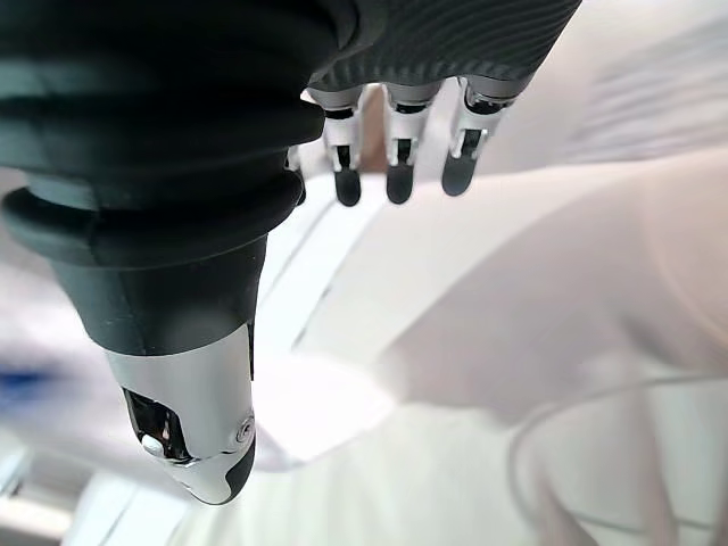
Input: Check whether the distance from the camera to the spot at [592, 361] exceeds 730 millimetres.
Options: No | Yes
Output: No
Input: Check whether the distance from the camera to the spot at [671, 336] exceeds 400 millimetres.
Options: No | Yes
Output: No
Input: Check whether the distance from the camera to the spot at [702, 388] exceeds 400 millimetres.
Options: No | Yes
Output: No
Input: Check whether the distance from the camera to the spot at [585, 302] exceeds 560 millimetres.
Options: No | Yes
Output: No
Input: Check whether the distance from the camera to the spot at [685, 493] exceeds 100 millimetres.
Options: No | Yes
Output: Yes
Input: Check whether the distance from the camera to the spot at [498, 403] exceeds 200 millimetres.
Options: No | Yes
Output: Yes
